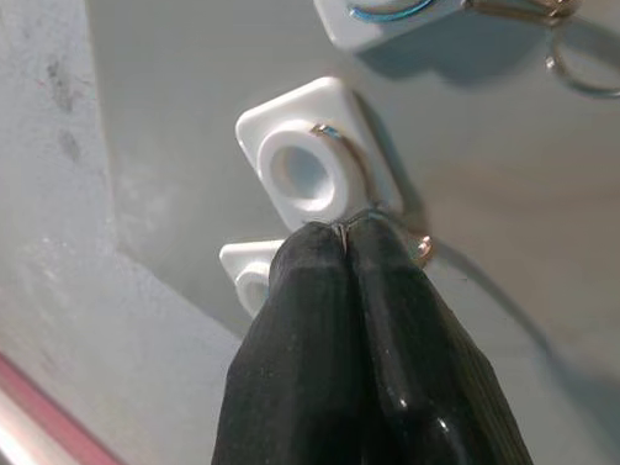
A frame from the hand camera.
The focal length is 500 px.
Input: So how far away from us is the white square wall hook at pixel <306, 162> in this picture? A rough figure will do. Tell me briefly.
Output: Depth: 5 in.
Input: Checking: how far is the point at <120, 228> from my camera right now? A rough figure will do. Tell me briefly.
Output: Depth: 10 in.
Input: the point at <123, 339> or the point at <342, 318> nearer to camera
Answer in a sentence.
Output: The point at <342, 318> is nearer.
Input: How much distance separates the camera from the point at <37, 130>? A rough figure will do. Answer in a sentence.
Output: The camera is 10 in from the point at <37, 130>.
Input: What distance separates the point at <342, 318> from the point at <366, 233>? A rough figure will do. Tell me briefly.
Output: roughly 1 in
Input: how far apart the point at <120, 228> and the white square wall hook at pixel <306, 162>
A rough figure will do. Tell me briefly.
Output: Straight line: 6 in.
